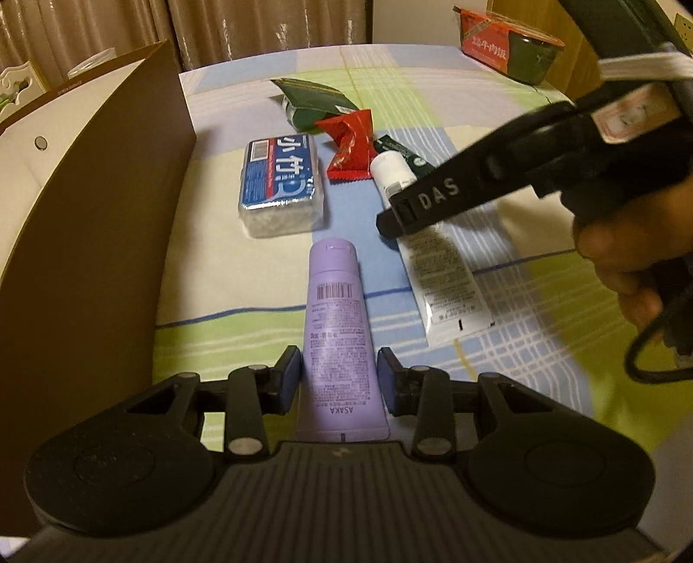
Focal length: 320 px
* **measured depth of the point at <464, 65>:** 409 mm.
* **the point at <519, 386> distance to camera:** 81 mm.
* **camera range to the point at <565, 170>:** 75 mm.
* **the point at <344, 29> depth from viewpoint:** 1077 mm.
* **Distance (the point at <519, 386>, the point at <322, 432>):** 81 mm.
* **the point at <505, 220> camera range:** 228 mm.
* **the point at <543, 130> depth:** 71 mm.
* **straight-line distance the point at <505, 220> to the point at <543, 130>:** 172 mm.
